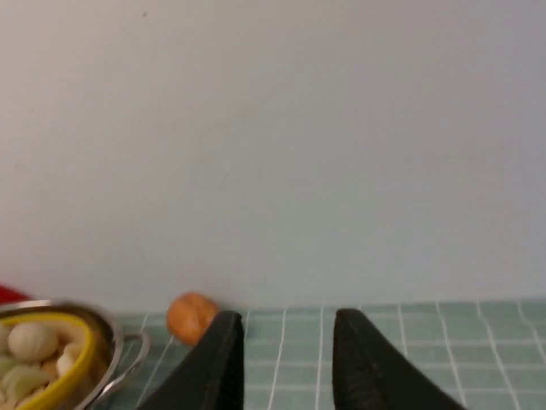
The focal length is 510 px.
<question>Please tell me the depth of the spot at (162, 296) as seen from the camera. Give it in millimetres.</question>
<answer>~684mm</answer>
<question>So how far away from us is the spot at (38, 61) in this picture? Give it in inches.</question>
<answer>~22in</answer>
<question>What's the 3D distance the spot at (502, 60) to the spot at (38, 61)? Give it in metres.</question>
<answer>~0.47m</answer>
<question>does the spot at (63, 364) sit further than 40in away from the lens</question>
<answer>no</answer>
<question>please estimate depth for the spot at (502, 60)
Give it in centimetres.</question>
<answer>~48cm</answer>
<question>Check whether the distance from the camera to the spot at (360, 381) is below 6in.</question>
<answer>yes</answer>
